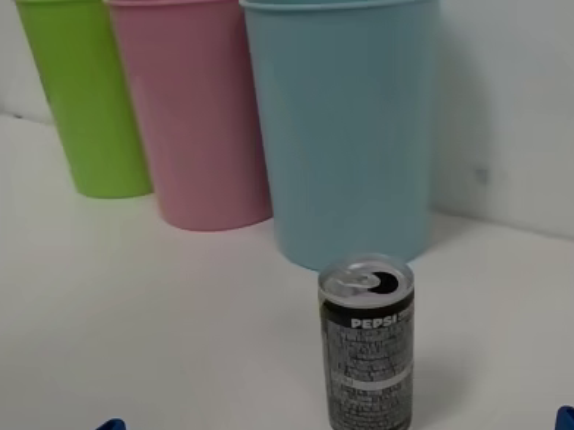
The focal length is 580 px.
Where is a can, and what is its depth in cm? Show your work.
Pixel: (366, 316)
Opposite edges: (324, 349), (412, 349)
Size in pixels = 412 - 324 = 88 px
Actual size ~ 4.8 cm
Depth = focal length * actual size / size in pixels = 580 * 4.8 / 88 = 31.6 cm
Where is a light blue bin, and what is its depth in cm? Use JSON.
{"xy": [344, 103], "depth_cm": 43.9}
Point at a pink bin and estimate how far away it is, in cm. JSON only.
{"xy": [189, 69], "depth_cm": 52.2}
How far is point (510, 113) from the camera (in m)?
0.532
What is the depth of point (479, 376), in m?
0.391
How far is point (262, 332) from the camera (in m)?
0.448
